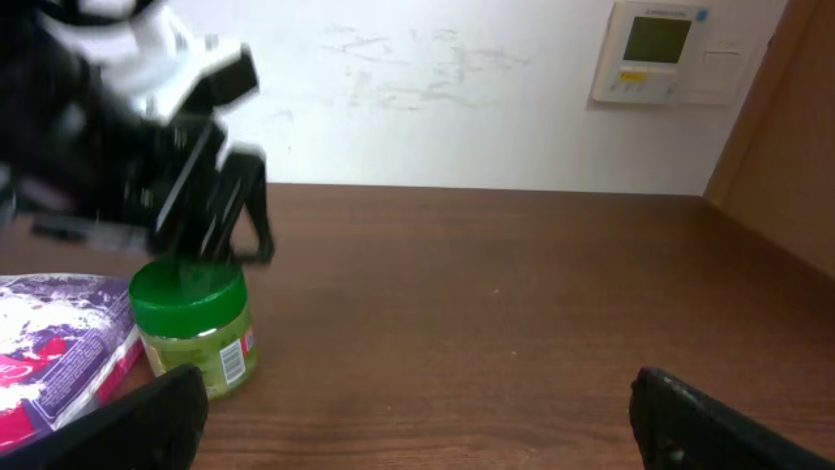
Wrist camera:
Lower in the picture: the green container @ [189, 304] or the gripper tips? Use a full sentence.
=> The gripper tips are lower in the picture.
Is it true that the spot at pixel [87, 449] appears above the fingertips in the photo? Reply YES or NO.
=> NO.
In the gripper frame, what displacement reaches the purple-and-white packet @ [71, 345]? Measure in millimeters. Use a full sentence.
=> In the gripper frame, the offset from the fingertips to the purple-and-white packet @ [71, 345] is 197 millimeters to the left, 87 millimeters down and 118 millimeters forward.
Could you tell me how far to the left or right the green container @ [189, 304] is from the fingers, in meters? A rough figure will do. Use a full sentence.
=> To line the gripper up with the green container @ [189, 304], it needs to move 0.13 meters to the left.
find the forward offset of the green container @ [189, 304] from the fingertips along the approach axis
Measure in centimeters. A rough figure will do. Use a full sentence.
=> Depth-wise, along the approach, the green container @ [189, 304] lies in front of the fingers by 13 centimeters.
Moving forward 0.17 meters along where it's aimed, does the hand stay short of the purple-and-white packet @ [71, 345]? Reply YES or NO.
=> NO
